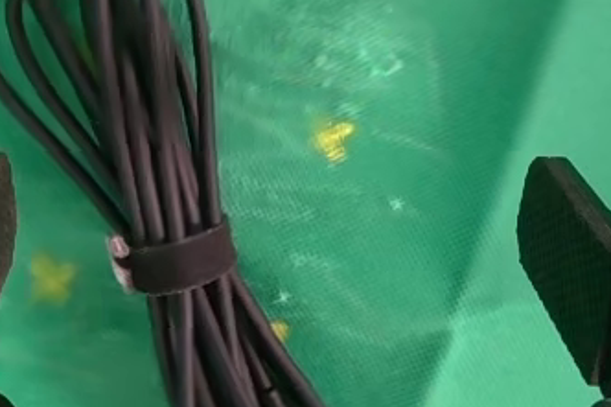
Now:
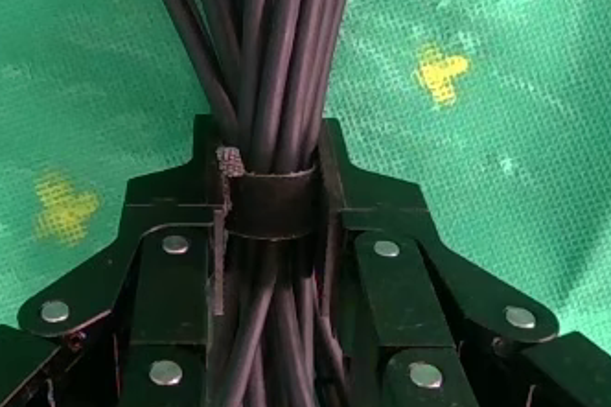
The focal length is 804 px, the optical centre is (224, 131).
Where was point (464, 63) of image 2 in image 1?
[350, 127]
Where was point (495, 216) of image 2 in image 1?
[394, 243]
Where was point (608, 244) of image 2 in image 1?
[488, 254]
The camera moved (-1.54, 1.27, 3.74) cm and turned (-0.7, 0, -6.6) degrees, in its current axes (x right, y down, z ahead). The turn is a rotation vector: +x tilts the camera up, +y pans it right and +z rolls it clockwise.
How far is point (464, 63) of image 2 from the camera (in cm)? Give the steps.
Match in image 1: (350, 127)
Lens distortion: small
Without the rotation = (350, 127) rotated by (0.7, 0, 6.6) degrees = (350, 132)
Disparity in x = 350 - 464 = -114 px
Pixels from centre = 350 - 224 = 126 px
Depth = (focal length × move right - pixels from centre × move ahead) / disparity = (804 × (-1.54) - 126 × 3.74) / (-114) = (-1238.16 - 471.24) / (-114) = -1709.4 / (-114) = 15.0 cm
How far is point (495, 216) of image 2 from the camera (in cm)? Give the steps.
Match in image 1: (394, 243)
Lens distortion: small
Without the rotation = (394, 243) rotated by (0.7, 0, 6.6) degrees = (380, 252)
Disparity in x = 380 - 495 = -115 px
Pixels from centre = 380 - 224 = 156 px
Depth = (focal length × move right - pixels from centre × move ahead) / disparity = (804 × (-1.54) - 156 × 3.74) / (-115) = (-1238.16 - 583.44) / (-115) = -1821.6 / (-115) = 15.8 cm
